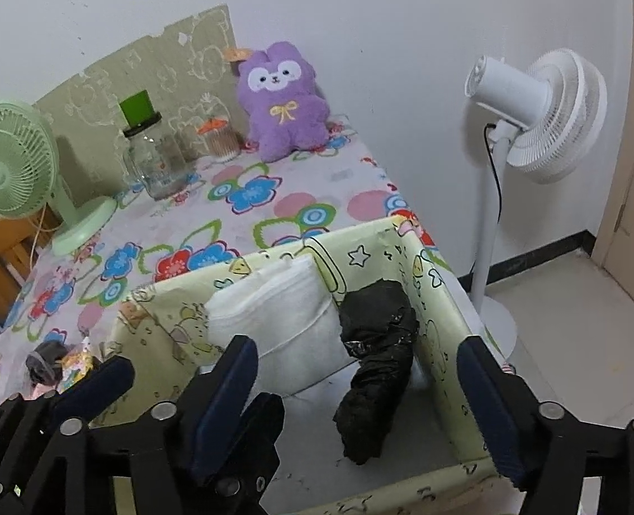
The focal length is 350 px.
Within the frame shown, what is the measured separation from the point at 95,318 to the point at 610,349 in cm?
130.4

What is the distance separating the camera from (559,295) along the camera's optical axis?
39.33 inches

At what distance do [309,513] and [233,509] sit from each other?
0.143 ft

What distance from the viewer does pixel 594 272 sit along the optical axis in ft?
3.293

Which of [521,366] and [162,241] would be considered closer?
[162,241]

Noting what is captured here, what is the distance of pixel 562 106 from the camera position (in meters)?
0.442

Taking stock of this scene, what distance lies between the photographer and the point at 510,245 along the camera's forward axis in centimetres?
100.7

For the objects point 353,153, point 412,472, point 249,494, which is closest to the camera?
point 249,494

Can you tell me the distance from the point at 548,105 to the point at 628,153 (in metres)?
0.594

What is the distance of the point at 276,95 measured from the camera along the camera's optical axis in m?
0.510

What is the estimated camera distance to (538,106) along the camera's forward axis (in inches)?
19.32

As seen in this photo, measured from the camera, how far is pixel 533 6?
0.515m

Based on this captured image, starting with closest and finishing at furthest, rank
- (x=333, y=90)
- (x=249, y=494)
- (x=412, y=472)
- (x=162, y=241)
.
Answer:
(x=249, y=494), (x=412, y=472), (x=162, y=241), (x=333, y=90)

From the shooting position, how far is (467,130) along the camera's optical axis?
2.369 ft

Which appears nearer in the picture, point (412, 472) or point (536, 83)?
point (412, 472)

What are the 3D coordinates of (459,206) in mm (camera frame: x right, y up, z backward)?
(381, 138, -863)

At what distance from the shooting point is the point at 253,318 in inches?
7.41

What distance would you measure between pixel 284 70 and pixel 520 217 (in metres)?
0.829

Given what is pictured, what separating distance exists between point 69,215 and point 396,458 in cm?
69.6

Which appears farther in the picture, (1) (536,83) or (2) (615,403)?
(2) (615,403)

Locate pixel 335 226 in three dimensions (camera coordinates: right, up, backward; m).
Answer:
(0.020, 0.034, -0.376)

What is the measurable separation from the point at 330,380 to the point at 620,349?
1.123 meters

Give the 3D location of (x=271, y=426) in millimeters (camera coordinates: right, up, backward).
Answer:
(-17, -60, -113)
